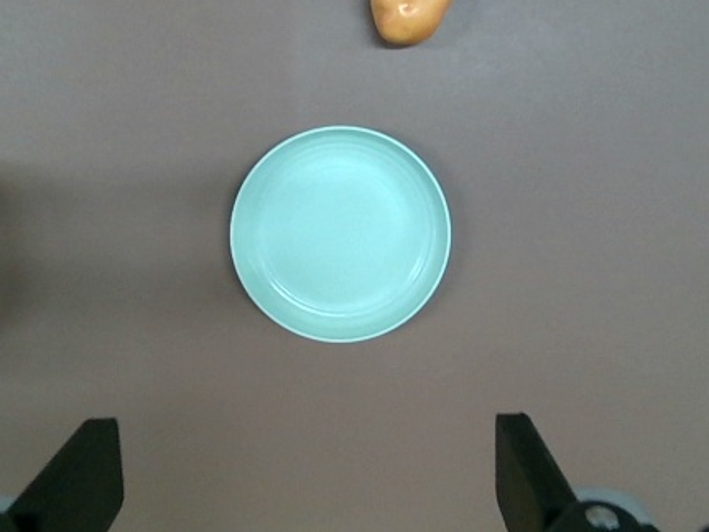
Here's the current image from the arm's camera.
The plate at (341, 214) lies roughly 42.9 cm from the fingertips.
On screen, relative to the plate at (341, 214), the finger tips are lower.
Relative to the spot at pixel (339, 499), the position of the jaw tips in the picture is higher.
